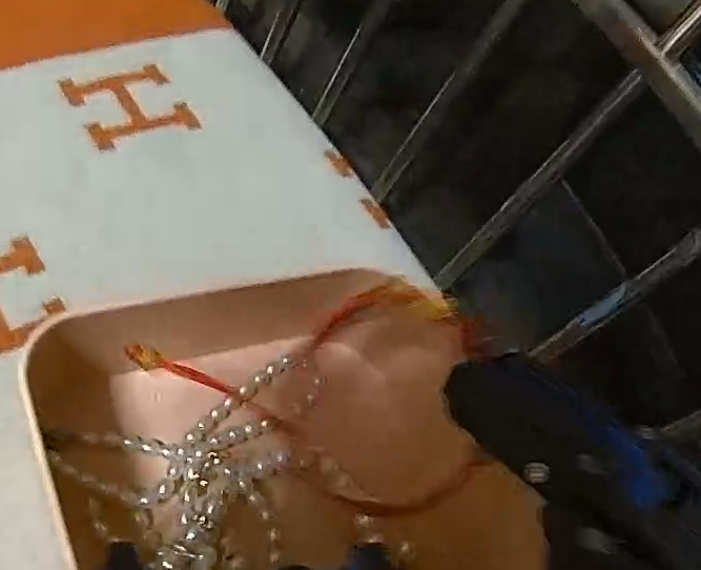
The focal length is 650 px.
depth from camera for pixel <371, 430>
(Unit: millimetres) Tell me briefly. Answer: From the viewpoint of this photo, pixel <371, 430> is 219 mm away.
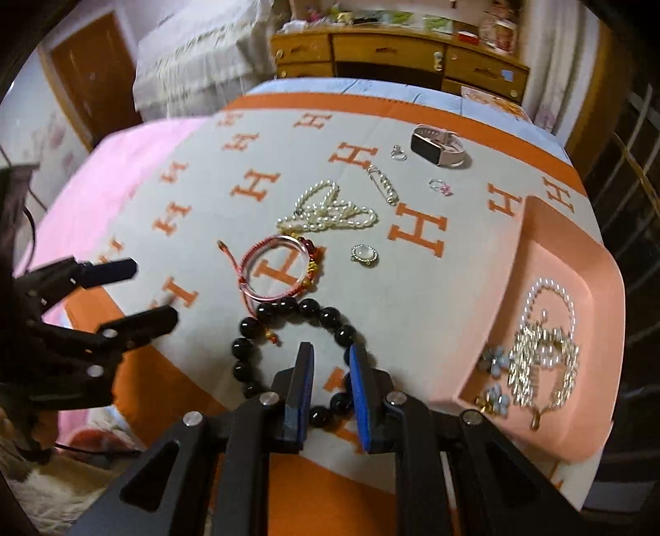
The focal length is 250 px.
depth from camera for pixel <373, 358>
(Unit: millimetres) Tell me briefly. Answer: From the viewpoint of this photo, pixel <373, 358> is 156 mm away.
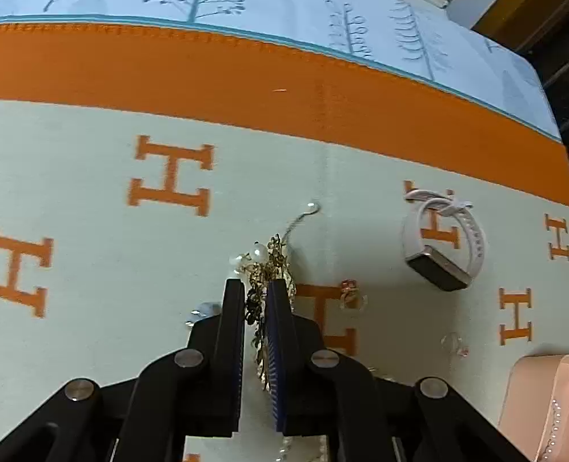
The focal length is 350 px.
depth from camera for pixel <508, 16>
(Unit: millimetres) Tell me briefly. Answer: From the viewpoint of this photo, pixel <508, 16> is 581 mm away.
